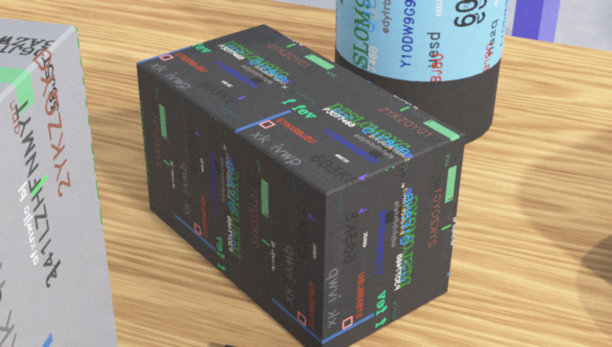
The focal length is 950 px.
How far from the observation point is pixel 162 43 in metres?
0.59

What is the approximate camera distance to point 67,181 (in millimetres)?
215

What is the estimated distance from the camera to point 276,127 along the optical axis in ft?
1.16

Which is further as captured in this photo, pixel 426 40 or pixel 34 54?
pixel 426 40

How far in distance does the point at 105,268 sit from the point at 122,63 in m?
0.34

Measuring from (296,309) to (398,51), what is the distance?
0.16 metres

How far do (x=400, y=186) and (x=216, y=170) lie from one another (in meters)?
0.08

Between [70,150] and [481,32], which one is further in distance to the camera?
[481,32]

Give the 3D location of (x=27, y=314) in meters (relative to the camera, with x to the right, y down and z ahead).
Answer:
(-0.060, 0.030, 0.203)

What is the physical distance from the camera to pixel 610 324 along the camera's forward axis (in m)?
0.38

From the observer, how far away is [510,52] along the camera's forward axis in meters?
0.59

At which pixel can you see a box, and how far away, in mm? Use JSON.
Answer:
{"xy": [301, 181], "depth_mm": 325}

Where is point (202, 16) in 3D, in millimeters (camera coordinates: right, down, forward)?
(-69, -104, 630)

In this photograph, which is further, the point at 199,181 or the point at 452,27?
the point at 452,27

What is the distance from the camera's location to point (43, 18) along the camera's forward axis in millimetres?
624

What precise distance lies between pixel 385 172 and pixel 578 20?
2.21m

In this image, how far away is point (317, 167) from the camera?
32.9 cm

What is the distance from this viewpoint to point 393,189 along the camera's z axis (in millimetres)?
337
